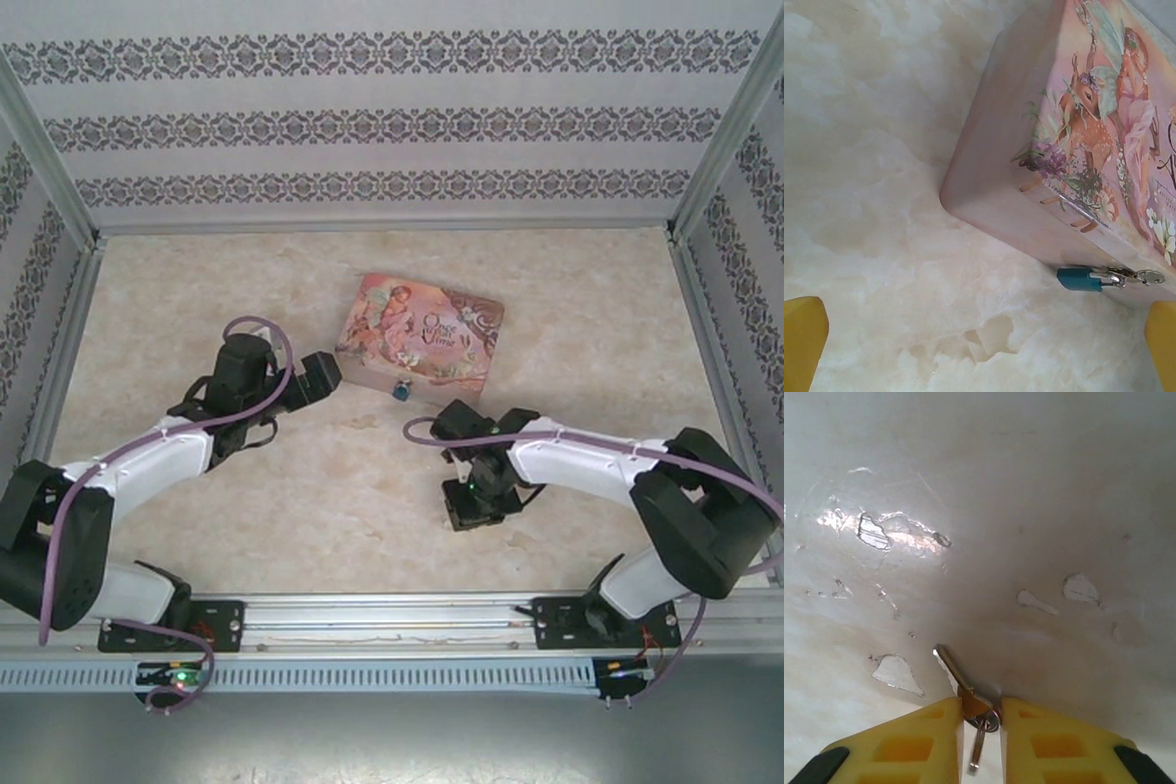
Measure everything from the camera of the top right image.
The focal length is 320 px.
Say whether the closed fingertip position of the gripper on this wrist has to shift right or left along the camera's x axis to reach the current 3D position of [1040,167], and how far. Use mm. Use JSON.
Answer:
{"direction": "right", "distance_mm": 25}

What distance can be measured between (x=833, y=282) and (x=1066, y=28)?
18.4cm

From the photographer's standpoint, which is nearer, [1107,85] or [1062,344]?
[1107,85]

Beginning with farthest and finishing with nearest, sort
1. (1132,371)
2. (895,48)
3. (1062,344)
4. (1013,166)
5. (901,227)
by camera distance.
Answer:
(1132,371)
(1062,344)
(895,48)
(901,227)
(1013,166)

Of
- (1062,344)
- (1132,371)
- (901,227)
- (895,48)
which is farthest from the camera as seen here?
(1132,371)

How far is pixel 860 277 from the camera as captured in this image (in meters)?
0.170

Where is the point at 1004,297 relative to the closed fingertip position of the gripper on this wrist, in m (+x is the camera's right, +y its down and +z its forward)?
(0.015, 0.035, 0.129)

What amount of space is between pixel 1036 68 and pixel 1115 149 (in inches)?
2.55

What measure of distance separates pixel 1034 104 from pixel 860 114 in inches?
3.98

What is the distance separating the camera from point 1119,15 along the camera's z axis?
22.1 centimetres

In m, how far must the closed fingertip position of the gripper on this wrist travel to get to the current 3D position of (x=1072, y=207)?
0.076

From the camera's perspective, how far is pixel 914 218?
0.638 feet

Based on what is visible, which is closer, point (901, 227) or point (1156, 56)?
point (901, 227)

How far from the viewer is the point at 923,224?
0.197 m

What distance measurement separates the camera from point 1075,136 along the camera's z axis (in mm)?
162

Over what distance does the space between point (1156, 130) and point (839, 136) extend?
0.677ft

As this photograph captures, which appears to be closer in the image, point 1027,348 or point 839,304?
point 839,304

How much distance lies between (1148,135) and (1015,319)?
0.155 m

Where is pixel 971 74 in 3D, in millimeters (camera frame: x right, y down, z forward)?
(-7, -93, 246)

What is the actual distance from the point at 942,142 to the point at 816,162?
0.260 feet

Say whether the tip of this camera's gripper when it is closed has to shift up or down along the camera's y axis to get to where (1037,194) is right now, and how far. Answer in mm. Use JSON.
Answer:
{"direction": "up", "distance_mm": 36}

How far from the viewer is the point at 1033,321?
0.232m

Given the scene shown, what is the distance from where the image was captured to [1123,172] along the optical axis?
0.185 m

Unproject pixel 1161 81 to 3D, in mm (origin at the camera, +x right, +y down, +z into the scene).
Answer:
(140, -89, 245)

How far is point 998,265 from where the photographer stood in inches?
8.84

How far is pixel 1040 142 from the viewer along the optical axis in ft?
0.474

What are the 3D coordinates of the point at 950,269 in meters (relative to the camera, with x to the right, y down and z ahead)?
(-0.019, 0.046, 0.202)
